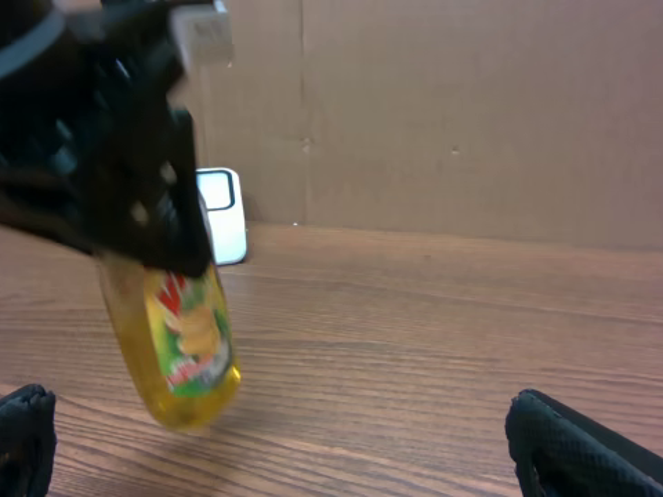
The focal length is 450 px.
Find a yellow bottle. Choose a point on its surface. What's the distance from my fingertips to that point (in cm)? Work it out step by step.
Where the fingertips would meet: pixel (293, 411), depth ~ 9.5 cm
Yellow bottle: pixel (167, 309), depth ~ 21.4 cm
Forward = object depth - fingertip depth = 21.4 - 9.5 = 11.9 cm
Right of the fingertips ~ -6.0 cm
Down from the fingertips ~ -0.5 cm
Straight-line distance = sqrt(forward**2 + right**2 + down**2) = sqrt(11.9**2 + (-6.0)**2 + (-0.5)**2) = 13.3 cm
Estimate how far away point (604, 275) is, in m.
0.50
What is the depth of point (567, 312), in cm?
43.7
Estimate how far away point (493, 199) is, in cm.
57.4
